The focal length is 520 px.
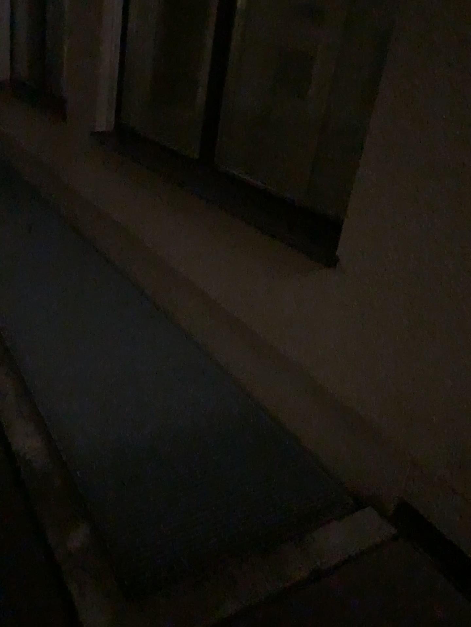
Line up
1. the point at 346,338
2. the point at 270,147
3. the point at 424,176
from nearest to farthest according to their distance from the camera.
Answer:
the point at 424,176 < the point at 346,338 < the point at 270,147

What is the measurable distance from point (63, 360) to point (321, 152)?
5.57ft

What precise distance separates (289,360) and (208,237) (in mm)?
835

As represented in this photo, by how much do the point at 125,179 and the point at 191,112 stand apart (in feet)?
2.58

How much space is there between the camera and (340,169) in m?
2.70

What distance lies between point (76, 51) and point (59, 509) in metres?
3.57

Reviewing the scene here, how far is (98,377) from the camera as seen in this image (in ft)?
8.00

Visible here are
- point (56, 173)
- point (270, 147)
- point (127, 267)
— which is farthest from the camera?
point (56, 173)

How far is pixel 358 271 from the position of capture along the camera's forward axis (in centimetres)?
192

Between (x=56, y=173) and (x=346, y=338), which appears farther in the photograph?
(x=56, y=173)

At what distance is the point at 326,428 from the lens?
84.4 inches

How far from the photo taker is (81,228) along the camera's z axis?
4258 millimetres

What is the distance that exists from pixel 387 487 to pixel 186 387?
103 cm

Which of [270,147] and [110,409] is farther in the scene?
[270,147]

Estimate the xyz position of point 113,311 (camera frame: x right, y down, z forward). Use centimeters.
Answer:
(-71, 3, 307)

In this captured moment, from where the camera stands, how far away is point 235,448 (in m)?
2.15

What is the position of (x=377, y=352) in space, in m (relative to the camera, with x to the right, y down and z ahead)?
(0.51, 0.17, 1.88)

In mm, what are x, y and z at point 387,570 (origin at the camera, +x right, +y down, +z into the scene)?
(497, 859, 1700)

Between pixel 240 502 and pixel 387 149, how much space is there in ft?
4.37

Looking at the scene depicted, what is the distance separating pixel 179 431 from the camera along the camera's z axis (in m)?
2.18

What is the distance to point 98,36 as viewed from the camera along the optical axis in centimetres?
376

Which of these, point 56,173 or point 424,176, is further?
point 56,173

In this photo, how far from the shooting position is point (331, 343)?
207 centimetres
